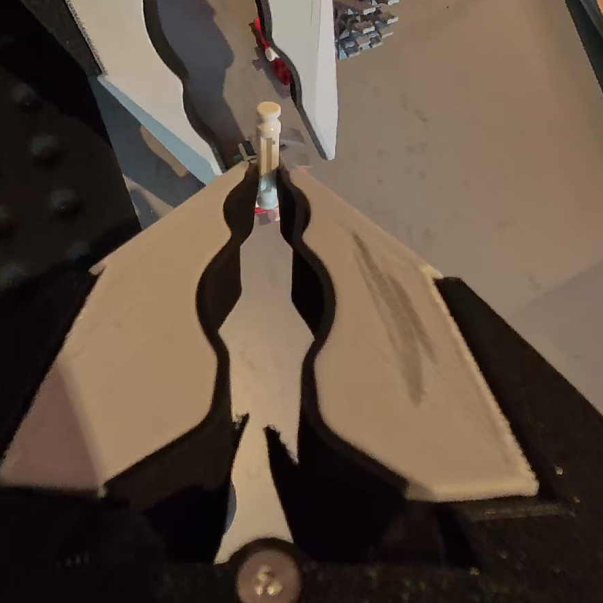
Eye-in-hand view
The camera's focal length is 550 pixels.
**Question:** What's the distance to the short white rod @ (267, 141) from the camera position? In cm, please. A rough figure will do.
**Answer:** 14

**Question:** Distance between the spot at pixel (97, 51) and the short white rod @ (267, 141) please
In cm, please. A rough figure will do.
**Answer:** 7

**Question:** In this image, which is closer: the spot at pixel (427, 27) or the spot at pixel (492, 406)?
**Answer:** spot at pixel (492, 406)

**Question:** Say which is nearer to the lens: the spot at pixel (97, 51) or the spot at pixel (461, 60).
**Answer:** spot at pixel (97, 51)

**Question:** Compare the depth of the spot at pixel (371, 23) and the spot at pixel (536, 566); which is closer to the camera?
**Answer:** spot at pixel (536, 566)

